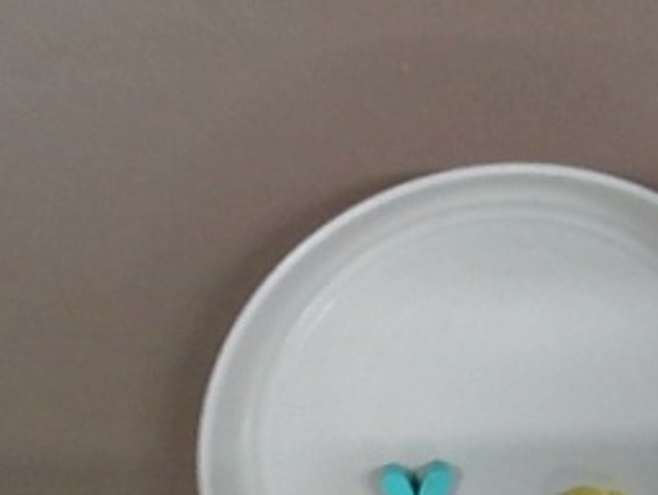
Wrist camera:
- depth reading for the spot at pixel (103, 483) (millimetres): 343
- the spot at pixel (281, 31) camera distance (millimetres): 310
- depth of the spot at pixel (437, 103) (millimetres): 310
